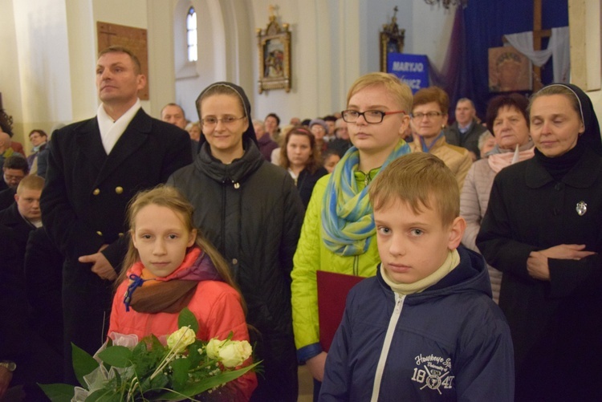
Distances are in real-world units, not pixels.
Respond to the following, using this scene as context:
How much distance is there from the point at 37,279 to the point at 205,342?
6.09 feet

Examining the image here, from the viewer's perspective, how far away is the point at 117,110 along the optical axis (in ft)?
9.40

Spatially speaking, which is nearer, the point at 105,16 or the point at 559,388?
the point at 559,388

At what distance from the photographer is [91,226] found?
2734 millimetres

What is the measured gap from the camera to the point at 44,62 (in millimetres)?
7773

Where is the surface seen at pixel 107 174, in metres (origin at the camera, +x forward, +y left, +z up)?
(2.72, 0.94, 0.13)

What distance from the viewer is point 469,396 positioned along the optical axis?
145 centimetres

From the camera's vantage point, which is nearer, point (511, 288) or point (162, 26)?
point (511, 288)

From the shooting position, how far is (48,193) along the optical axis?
2.78 metres

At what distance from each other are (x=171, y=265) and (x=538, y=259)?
1.48 meters

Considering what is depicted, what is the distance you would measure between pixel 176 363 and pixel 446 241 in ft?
2.67

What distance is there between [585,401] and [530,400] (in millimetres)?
209

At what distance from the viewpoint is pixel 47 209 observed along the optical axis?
9.05 feet

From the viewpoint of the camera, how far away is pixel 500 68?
13.6m

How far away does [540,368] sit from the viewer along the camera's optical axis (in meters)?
2.35

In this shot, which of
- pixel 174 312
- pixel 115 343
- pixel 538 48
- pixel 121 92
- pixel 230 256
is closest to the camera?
pixel 115 343

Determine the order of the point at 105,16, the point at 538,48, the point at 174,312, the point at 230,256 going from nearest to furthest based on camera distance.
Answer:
the point at 174,312
the point at 230,256
the point at 105,16
the point at 538,48

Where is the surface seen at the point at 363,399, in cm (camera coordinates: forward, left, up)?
(160, -18, -57)

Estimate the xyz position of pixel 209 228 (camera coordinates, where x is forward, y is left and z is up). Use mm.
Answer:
(2383, 386, -116)

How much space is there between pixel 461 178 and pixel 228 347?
92.3 inches

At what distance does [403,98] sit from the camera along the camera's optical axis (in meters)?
2.16

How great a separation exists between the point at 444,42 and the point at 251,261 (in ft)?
43.4

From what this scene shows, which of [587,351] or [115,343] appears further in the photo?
[587,351]
